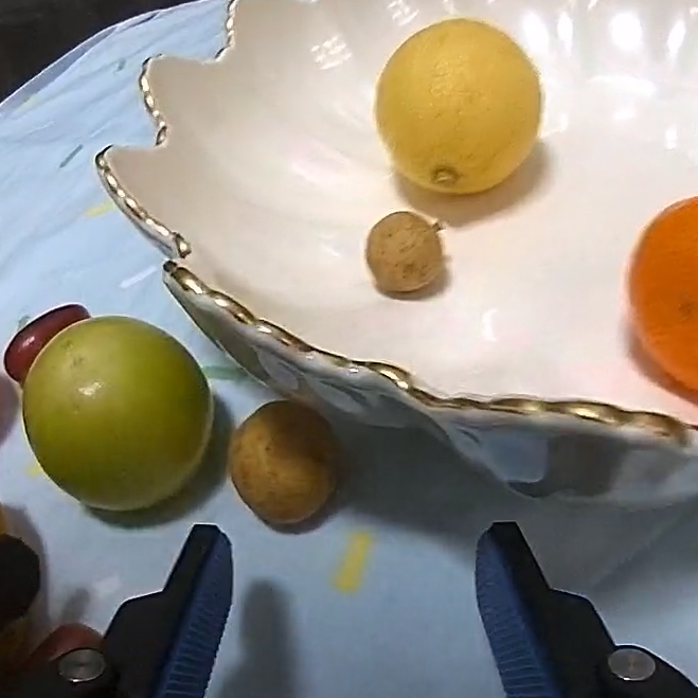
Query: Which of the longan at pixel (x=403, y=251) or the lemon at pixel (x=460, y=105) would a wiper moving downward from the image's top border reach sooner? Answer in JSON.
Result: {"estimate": "the lemon"}
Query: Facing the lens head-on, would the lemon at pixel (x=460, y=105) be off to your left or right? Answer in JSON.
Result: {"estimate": "left"}
